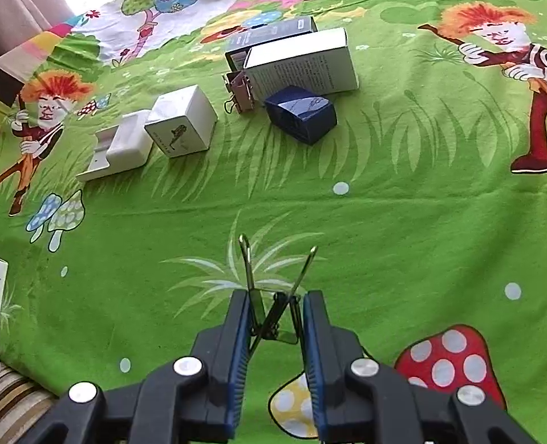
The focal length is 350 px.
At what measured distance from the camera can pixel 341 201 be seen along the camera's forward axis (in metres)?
0.212

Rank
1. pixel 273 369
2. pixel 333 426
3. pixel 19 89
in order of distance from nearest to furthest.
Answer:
pixel 333 426 < pixel 273 369 < pixel 19 89

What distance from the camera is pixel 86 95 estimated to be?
0.453 m

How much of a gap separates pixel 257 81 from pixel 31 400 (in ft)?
0.998

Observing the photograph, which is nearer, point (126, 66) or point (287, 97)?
point (287, 97)

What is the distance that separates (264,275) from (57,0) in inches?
26.68

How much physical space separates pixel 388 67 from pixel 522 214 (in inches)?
6.76

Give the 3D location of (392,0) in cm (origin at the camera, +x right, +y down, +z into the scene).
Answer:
(14.0, -26.2, 33.8)

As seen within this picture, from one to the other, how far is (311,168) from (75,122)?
1.187 feet

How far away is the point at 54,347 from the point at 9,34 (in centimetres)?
52.6

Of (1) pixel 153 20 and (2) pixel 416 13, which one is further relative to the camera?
(1) pixel 153 20

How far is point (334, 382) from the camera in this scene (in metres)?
0.074

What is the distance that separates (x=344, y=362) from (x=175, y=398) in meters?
0.042

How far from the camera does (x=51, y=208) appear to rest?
31.6 centimetres

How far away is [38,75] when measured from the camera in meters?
0.432

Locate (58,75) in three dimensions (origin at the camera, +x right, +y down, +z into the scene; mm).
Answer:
(-351, -233, 455)

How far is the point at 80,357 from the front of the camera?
0.678 feet

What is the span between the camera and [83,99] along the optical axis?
0.449 metres

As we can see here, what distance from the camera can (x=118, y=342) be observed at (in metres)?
0.205

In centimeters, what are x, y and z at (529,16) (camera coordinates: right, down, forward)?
(28.1, -22.3, 25.9)

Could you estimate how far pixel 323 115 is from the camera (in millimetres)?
232

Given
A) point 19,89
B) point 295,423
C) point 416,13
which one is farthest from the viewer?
point 19,89

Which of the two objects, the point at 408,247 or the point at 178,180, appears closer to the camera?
the point at 408,247
